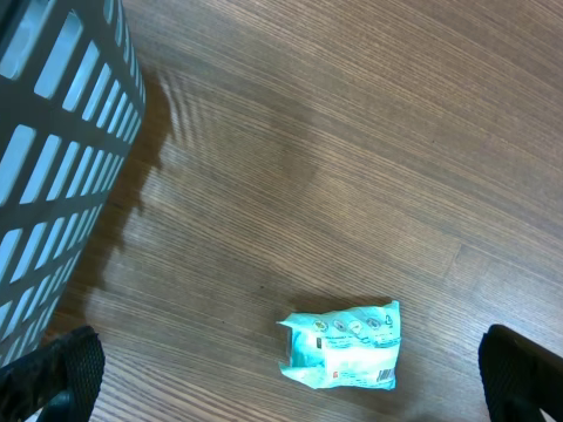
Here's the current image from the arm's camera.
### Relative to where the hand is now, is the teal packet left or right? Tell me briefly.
Right.

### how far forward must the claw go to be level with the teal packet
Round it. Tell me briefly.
About 17 cm along the axis.

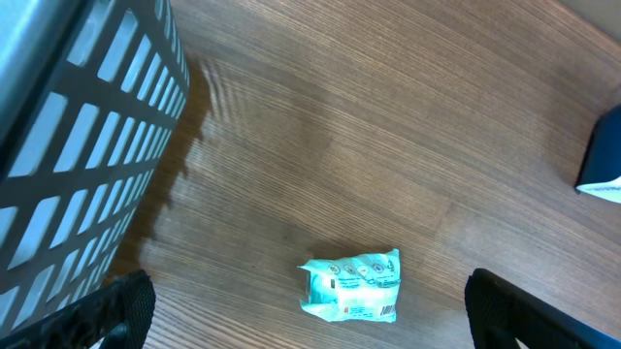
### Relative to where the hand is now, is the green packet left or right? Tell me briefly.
Right.

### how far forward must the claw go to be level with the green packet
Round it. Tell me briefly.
About 16 cm along the axis.

